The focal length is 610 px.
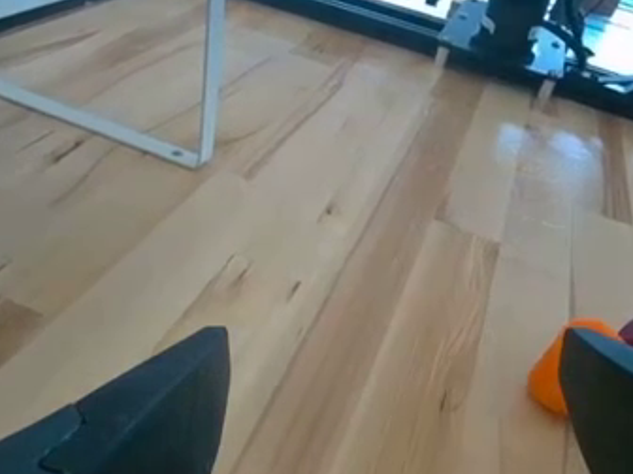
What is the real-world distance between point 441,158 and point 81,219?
251 mm

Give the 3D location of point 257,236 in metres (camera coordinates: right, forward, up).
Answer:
(-0.031, 0.334, 0.000)

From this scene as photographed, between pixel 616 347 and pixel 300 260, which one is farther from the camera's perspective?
pixel 300 260

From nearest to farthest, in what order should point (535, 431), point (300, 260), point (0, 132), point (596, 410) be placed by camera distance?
point (596, 410)
point (535, 431)
point (300, 260)
point (0, 132)

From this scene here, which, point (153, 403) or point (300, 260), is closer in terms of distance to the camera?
point (153, 403)

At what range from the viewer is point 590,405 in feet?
0.306

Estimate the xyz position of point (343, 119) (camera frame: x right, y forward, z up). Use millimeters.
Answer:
(22, 468, 90)

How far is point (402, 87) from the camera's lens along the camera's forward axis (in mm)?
539

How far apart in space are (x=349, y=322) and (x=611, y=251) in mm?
201

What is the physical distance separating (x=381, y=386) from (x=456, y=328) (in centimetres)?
5.9

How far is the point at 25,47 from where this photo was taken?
1.548ft

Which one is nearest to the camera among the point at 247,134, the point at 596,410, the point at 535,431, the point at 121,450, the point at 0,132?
the point at 121,450

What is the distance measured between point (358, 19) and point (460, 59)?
0.371 feet

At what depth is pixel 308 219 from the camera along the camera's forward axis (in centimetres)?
35.5

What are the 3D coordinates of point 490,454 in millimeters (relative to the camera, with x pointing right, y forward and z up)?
(72, 245, -89)

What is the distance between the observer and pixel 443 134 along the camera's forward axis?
0.479 metres

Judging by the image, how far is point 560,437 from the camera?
0.257 meters

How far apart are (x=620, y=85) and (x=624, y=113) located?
0.029 m

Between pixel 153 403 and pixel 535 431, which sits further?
pixel 535 431

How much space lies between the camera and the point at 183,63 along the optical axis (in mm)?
501

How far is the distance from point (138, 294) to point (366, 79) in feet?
1.080

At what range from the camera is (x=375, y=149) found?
43.8 cm

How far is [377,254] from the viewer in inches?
13.36
